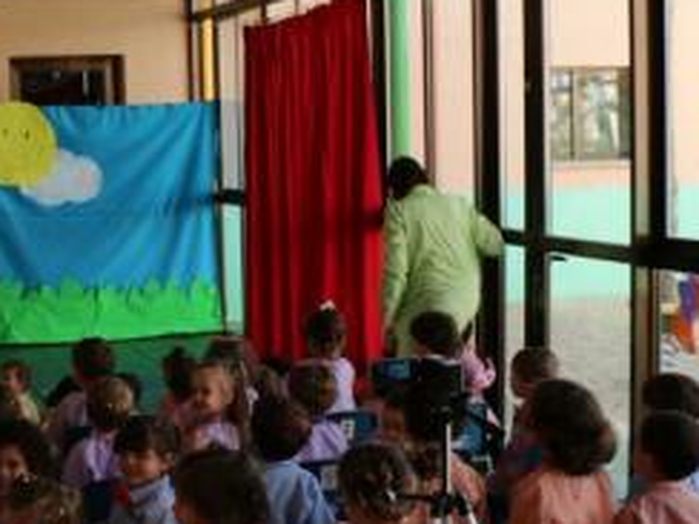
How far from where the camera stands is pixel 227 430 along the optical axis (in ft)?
12.3

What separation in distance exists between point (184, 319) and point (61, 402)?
4.71 meters

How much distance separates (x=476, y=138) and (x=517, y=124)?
231 mm

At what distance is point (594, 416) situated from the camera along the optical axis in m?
3.04

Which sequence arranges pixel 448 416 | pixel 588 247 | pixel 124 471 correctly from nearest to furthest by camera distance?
1. pixel 448 416
2. pixel 124 471
3. pixel 588 247

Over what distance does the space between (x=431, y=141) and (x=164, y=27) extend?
382 cm

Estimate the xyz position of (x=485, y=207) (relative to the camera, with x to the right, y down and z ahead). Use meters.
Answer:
(0.55, -0.22, 5.54)

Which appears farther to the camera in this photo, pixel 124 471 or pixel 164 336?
pixel 164 336

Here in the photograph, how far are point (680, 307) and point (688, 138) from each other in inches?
22.0

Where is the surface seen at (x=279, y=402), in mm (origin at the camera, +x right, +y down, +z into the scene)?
(-177, 349, 3317)

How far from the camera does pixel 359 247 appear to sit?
6.04 m

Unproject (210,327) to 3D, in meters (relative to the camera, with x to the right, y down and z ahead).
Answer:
(-0.96, 0.46, 9.14)

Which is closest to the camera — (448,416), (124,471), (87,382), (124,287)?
(448,416)

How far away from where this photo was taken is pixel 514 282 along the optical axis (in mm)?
5514

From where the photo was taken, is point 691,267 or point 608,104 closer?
point 691,267

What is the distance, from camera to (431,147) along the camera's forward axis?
636 centimetres

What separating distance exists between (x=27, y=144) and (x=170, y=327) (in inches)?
62.7

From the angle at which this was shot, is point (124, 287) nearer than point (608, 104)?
No

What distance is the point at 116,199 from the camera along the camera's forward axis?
349 inches

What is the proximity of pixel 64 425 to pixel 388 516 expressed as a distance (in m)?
1.75

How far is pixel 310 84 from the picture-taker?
21.3ft

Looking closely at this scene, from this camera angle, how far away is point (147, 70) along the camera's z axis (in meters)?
9.56

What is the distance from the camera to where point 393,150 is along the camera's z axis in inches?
263
